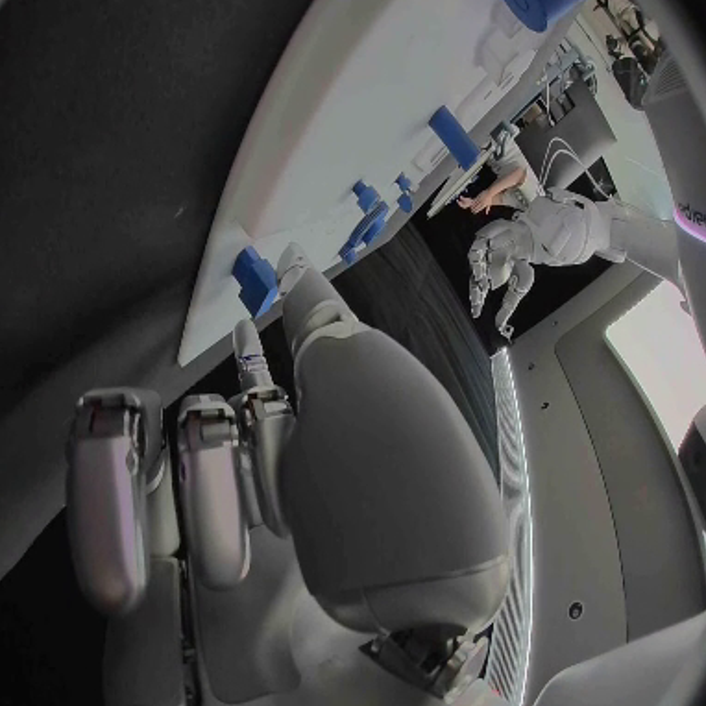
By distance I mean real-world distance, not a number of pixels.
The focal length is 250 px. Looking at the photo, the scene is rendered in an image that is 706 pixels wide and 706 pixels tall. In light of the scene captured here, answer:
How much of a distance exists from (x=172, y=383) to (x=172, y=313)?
0.104m

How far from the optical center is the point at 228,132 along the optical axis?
0.065 m

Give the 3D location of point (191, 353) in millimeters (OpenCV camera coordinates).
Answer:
(-127, -1, 170)

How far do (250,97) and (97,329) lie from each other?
93mm

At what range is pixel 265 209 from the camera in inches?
3.39

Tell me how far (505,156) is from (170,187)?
6.326ft

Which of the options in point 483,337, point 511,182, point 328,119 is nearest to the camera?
point 328,119

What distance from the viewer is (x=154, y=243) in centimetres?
7.0

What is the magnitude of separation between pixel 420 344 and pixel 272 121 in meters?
1.399

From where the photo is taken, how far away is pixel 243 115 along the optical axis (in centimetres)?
6.4

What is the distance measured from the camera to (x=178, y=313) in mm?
119

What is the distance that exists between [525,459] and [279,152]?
224.7cm

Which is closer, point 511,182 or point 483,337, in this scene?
point 511,182

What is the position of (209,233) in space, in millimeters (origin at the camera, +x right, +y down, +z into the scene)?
(-62, -44, 95)

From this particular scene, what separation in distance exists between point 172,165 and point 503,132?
1.638 m

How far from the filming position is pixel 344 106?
0.072 meters

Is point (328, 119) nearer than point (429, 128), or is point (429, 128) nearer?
point (328, 119)

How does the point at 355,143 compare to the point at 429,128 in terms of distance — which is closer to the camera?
the point at 355,143

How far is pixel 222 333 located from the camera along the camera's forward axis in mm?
204

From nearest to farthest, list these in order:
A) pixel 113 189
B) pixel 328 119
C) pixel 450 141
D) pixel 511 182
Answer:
pixel 113 189 → pixel 328 119 → pixel 450 141 → pixel 511 182

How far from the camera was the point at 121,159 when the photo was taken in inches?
1.52

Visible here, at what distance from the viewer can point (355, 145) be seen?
102 millimetres

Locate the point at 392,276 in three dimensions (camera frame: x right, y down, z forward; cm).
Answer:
(24.4, -37.0, 148.0)
